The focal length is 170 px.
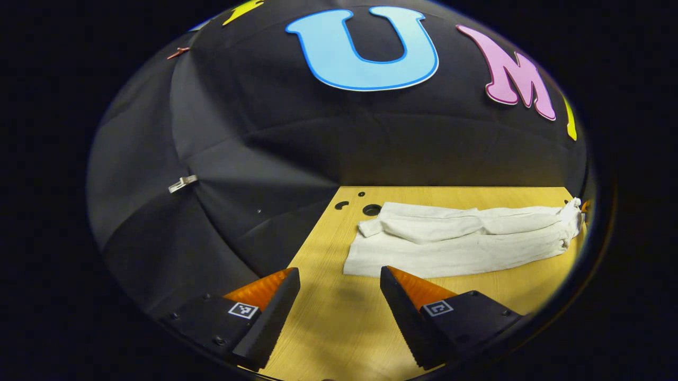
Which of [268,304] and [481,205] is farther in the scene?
[481,205]

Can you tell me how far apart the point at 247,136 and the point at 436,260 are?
597 millimetres

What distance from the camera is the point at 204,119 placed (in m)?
0.350

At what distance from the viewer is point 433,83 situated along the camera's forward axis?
233 millimetres

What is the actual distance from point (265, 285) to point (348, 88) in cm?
37.8

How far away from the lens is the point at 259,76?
0.295 m

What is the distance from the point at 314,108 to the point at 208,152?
0.352m

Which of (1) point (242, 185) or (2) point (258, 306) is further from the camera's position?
(1) point (242, 185)

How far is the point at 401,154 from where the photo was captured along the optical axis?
40.0cm

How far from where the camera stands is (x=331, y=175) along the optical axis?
0.518 metres

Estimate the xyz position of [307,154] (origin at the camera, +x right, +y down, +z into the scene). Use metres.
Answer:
(-0.089, -0.127, 0.465)

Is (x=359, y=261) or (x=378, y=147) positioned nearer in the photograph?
(x=359, y=261)

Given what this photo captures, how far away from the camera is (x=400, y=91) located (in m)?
0.269

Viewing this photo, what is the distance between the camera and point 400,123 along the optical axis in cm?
33.2

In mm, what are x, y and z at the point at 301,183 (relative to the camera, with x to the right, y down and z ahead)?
(-121, -37, 534)

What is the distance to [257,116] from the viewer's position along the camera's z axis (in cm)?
38.5

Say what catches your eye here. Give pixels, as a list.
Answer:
- wooden table [339, 323]

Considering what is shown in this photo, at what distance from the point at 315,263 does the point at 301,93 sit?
0.428 m
